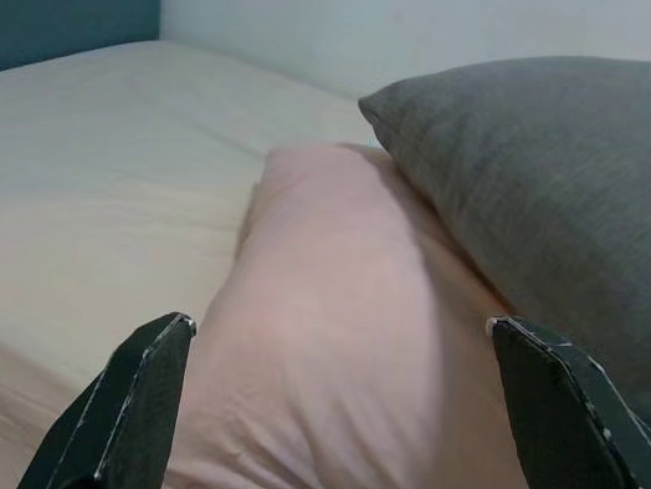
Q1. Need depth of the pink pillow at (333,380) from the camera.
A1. approx. 11.0 inches

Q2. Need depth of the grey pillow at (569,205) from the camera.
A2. approx. 9.4 inches

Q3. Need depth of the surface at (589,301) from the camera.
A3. approx. 8.4 inches

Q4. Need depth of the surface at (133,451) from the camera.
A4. approx. 2.9 inches

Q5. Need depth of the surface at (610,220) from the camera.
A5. approx. 8.9 inches

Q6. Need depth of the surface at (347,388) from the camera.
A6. approx. 11.0 inches

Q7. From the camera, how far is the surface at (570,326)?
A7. approx. 8.7 inches

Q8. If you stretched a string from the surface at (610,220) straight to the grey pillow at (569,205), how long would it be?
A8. approx. 0.7 inches

